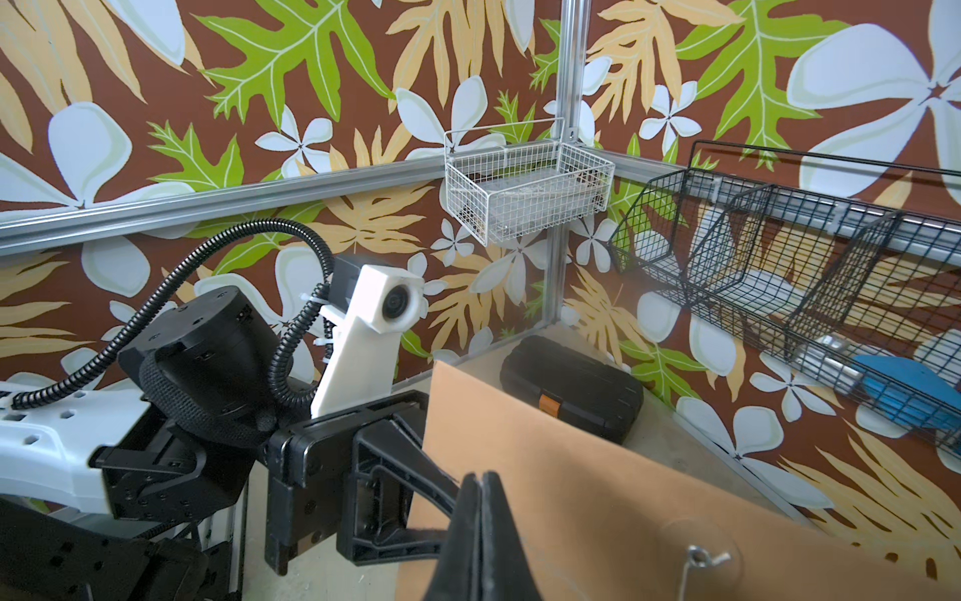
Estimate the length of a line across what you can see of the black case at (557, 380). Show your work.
True size ~ 25.3 cm
Edge pixels: (505, 357), (637, 416)
Apparent size = sqrt((637 - 505)**2 + (416 - 357)**2) = 145 px
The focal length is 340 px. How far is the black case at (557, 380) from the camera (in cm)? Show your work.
Depth = focal length * true size / apparent size = 340 * 25.3 / 145 = 59.3 cm
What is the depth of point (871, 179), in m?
0.35
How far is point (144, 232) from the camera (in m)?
0.45
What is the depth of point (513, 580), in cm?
6.0
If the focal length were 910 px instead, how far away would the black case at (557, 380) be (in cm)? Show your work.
Depth = focal length * true size / apparent size = 910 * 25.3 / 145 = 158.8 cm
